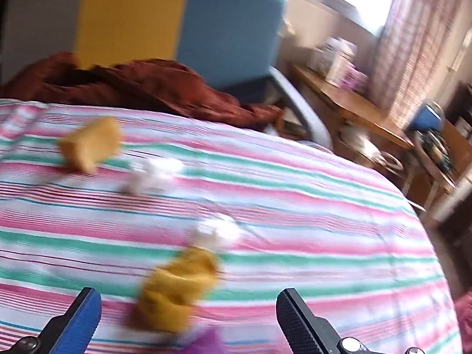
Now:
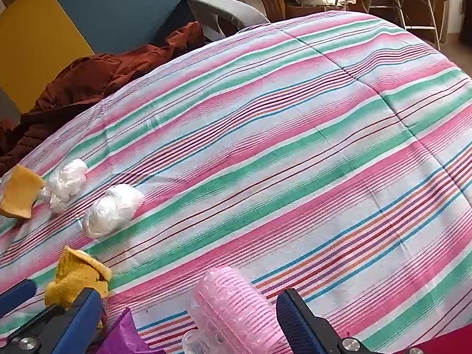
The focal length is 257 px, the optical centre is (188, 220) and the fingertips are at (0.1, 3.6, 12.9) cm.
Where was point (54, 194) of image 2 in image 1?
[148, 176]
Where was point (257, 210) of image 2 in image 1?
[311, 290]
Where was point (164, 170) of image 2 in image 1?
[254, 225]
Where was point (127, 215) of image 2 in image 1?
[226, 245]
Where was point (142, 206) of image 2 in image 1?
[232, 243]
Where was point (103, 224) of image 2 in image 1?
[215, 243]
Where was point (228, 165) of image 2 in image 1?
[299, 250]
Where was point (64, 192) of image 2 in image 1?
[153, 181]
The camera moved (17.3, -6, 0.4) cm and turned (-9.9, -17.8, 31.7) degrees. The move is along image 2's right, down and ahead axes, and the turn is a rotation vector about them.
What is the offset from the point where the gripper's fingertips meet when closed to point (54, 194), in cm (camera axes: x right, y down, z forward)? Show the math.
Match in image 1: (148, 176)
Lens distortion: too large to triangulate
Depth by eye ≈ 28.8 cm
Right of the camera ≈ -16.7 cm
Down from the camera ≈ -3.2 cm
Offset = (right, down, depth) − fingertips = (-16.7, -3.2, 28.8) − (0.1, 3.6, 12.9) = (-16.8, -6.8, 15.9) cm
Between the fingers? no
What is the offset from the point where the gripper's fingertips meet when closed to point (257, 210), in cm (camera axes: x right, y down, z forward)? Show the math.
Match in image 1: (311, 290)
Lens distortion: too large to triangulate
Depth by eye ≈ 20.7 cm
Right of the camera = (x − centre x) × depth / focal length = (257 − 188) × 20.7 / 257 = 5.6 cm
Down from the camera = (y − centre y) × depth / focal length = (210 − 220) × 20.7 / 257 = -0.8 cm
Offset = (right, down, depth) − fingertips = (5.6, -0.8, 20.7) − (0.1, 3.6, 12.9) = (5.5, -4.4, 7.8) cm
Between the fingers? no
